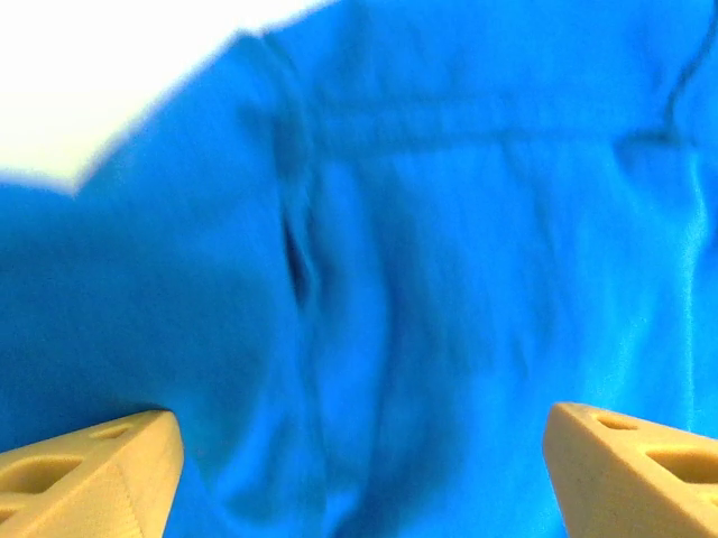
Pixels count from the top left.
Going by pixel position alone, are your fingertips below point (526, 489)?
no

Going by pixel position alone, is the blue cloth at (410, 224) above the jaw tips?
yes

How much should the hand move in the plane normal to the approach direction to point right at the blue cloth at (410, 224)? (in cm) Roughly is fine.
right 1cm / up 3cm

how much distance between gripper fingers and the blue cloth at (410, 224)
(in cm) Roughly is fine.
5cm

